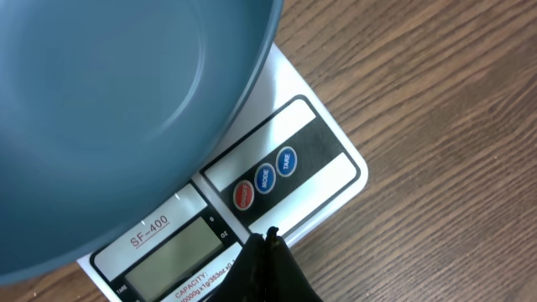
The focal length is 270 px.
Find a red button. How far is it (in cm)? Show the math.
Location: (243, 192)
Edge pixels: (243, 180), (243, 210)
Size in pixels = 210 - 180 = 30 px
Real size ≈ 1.5 cm
Distance = focal length · real size / size in pixels = 270 · 1.5 / 30 = 13.5 cm
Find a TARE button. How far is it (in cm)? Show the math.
Location: (265, 173)
Edge pixels: (265, 164), (265, 193)
Size in pixels = 193 - 164 = 29 px
Real size ≈ 1.5 cm
Distance = focal length · real size / size in pixels = 270 · 1.5 / 29 = 14.0 cm
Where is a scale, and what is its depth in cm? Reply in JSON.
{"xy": [282, 173], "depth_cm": 14.4}
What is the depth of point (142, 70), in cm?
12.6
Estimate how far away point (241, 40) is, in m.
0.109
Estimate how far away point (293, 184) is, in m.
0.144
